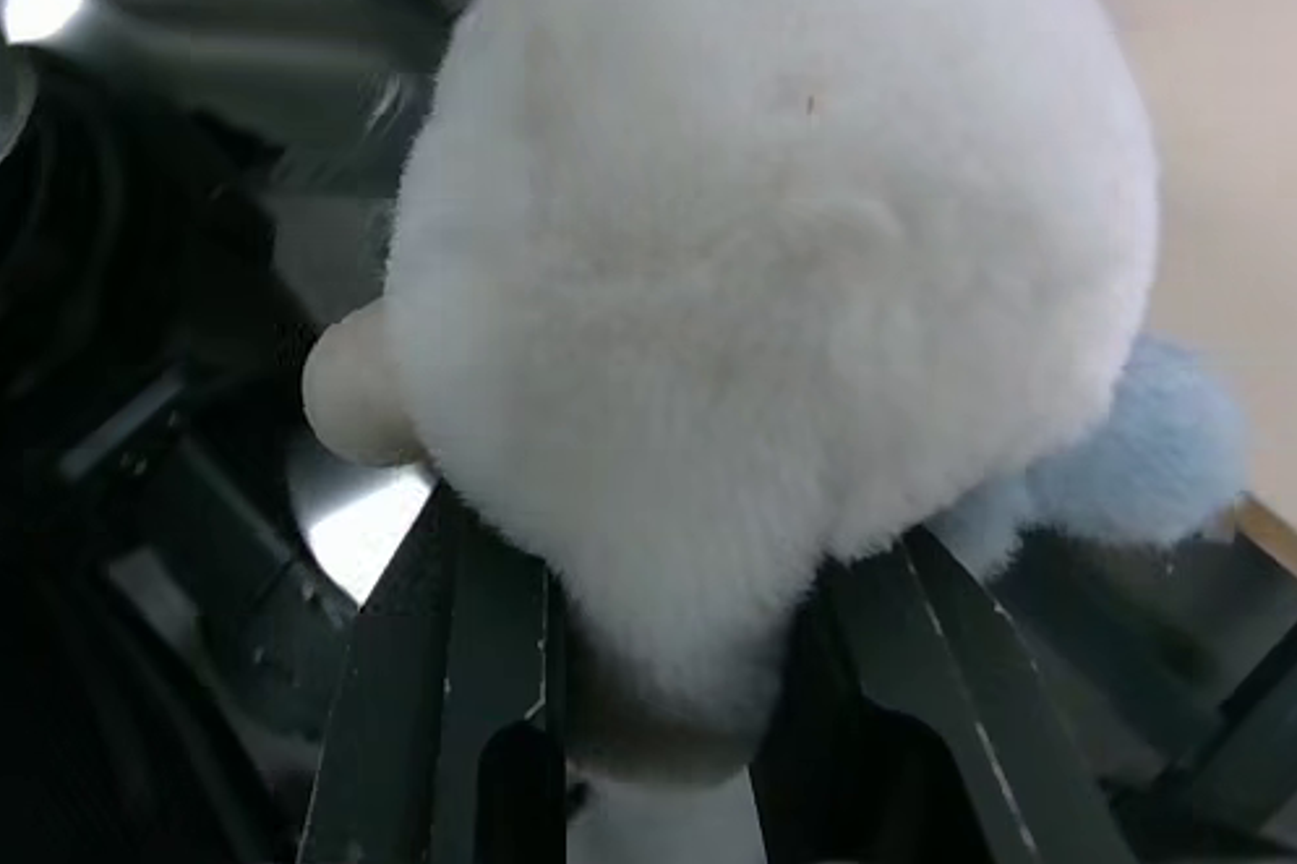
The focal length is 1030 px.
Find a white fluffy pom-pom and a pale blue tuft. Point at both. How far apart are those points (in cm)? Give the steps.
White fluffy pom-pom: pixel (786, 217), depth ≈ 6.1 cm
Pale blue tuft: pixel (1165, 445), depth ≈ 7.0 cm
Difference across the image ≈ 3.2 cm
Depth difference = 7.0 - 6.1 = 0.9 cm
Total distance = sqrt(difference across the image^2 + depth difference^2) = sqrt(3.2^2 + 0.9^2) = 3.3 cm
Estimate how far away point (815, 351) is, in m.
0.062
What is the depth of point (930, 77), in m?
0.062
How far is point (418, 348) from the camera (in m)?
0.071
